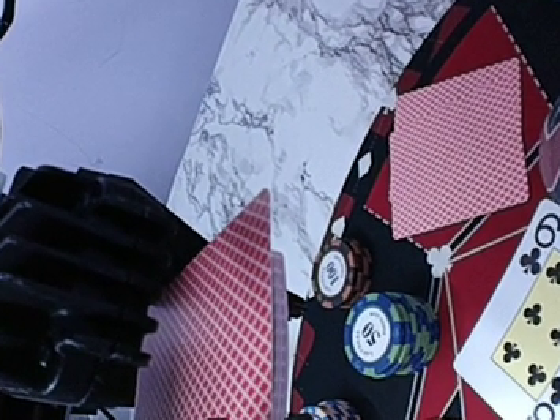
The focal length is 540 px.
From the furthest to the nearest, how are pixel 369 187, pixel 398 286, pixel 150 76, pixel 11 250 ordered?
pixel 150 76 > pixel 369 187 > pixel 398 286 > pixel 11 250

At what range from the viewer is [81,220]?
0.072 metres

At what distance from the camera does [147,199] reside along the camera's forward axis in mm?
83

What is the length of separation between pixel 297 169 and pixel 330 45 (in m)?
0.096

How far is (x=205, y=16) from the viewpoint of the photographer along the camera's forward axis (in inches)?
23.99

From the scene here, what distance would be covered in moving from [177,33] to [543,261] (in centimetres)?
51.1

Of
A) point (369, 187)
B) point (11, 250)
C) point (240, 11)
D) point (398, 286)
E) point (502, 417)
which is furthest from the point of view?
point (240, 11)

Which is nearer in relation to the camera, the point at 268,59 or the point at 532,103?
the point at 532,103

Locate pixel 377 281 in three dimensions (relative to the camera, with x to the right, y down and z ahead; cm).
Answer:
(5.4, 4.0, 29.9)

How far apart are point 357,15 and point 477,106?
0.484 feet

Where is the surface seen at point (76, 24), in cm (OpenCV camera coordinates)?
(-22.8, -20.6, 55.7)

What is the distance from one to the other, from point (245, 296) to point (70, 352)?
2.27 inches

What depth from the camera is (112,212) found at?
76 millimetres

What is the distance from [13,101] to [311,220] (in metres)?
0.405

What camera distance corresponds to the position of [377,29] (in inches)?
13.48

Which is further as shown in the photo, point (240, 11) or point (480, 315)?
point (240, 11)

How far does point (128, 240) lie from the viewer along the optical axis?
0.074m

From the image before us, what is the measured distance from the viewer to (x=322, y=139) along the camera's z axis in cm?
37.7

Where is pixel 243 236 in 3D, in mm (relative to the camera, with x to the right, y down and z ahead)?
(-9, 6, 128)

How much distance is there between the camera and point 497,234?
0.235 metres

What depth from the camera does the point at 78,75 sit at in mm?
585

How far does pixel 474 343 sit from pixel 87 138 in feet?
1.727

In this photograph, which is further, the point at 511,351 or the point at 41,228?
the point at 511,351
